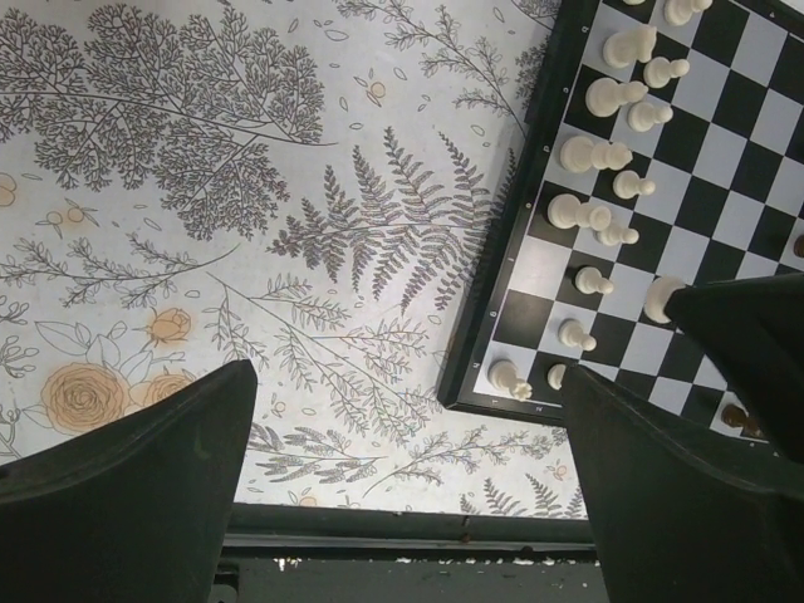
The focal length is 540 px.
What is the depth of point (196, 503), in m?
0.108
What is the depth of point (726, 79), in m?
0.313
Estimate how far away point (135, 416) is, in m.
0.101
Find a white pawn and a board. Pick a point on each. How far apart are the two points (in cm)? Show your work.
White pawn: at (647, 113), depth ≈ 29.3 cm
Board: at (739, 168), depth ≈ 33.2 cm
Offset across the image ≈ 7.6 cm
Depth offset = 33.2 − 29.3 = 3.9 cm
Total distance = √(offset across the image² + depth offset²) = √(7.6² + 3.9²) = 8.5 cm
